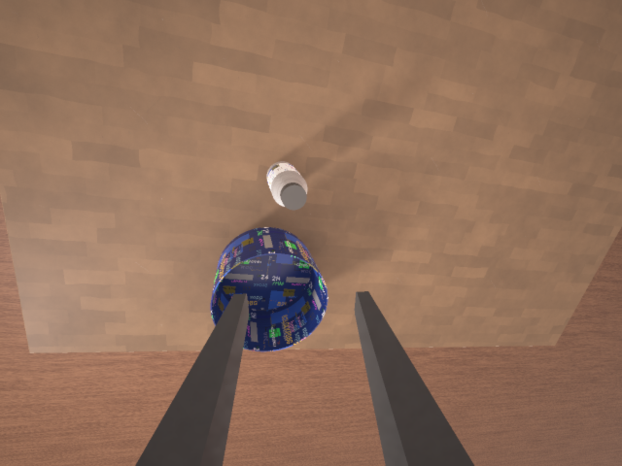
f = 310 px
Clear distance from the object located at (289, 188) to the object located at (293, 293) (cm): 5.7
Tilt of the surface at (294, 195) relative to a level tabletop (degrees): 0
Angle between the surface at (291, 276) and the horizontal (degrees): 0
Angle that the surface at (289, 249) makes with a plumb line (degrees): 1
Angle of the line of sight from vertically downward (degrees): 26
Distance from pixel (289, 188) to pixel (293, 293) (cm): 24.6
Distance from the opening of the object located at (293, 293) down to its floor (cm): 9.7
